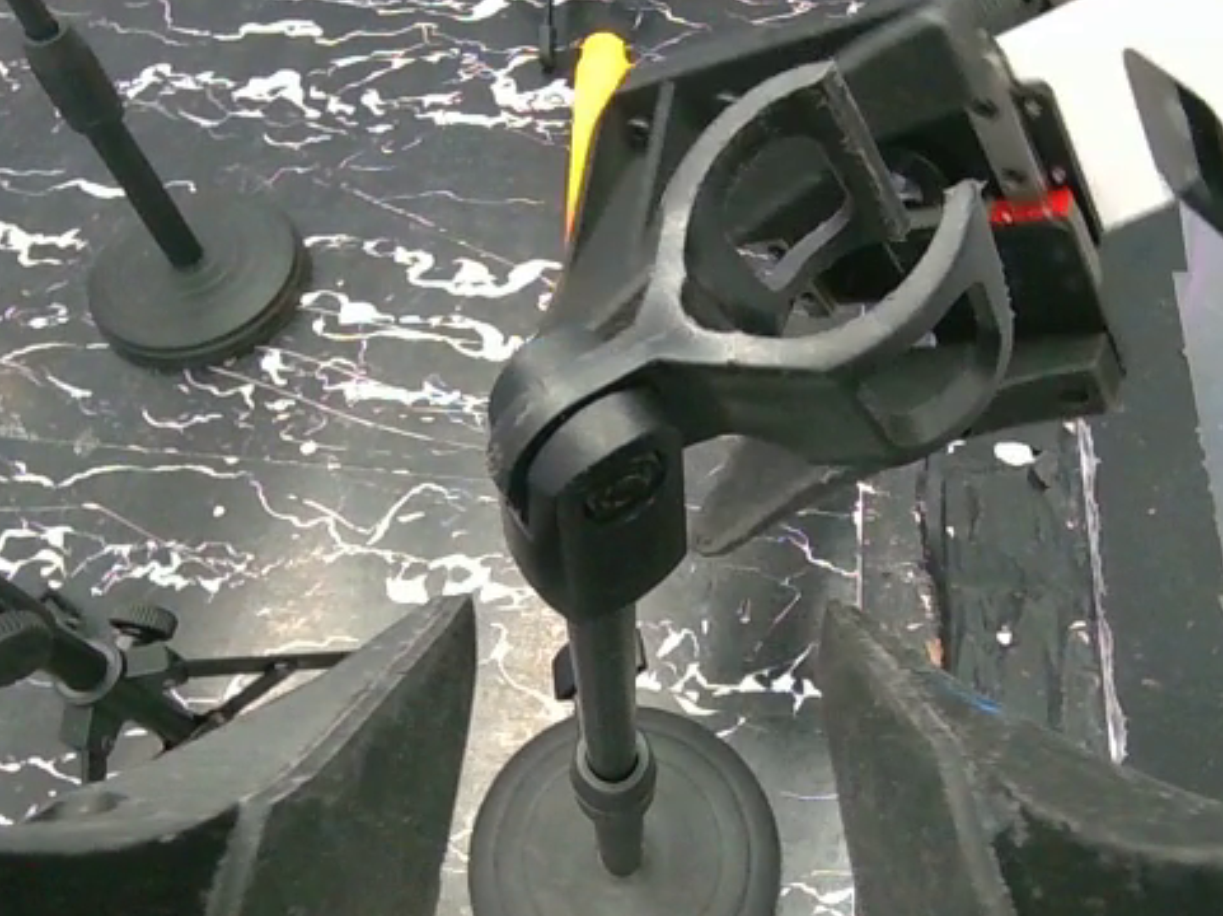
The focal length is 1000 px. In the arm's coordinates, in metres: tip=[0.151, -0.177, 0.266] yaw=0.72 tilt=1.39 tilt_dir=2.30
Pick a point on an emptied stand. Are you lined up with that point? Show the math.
Emptied stand: at (194, 298)
Going straight down, the gripper lands at: (671, 887)
Offset right in the image ≈ -0.237 m
Offset up in the image ≈ 0.271 m
Image right, in the arm's axes = (cos(yaw), sin(yaw)) = (cos(0.72), sin(0.72)) = (0.752, 0.659)
Image up, in the arm's axes = (-sin(yaw), cos(yaw)) = (-0.659, 0.752)
Move = offset right × image right + offset up × image up = -0.237 × (0.752, 0.659) + 0.271 × (-0.659, 0.752) = (-0.357, 0.048) m
New position = tip + move = (0.151, -0.177) + (-0.357, 0.048) = (-0.206, -0.129) m
Distance to move = √((-0.357)² + 0.048²) = 0.360 m
Lined up (within 0.02 m)? 0.360 ≥ 0.02, so no
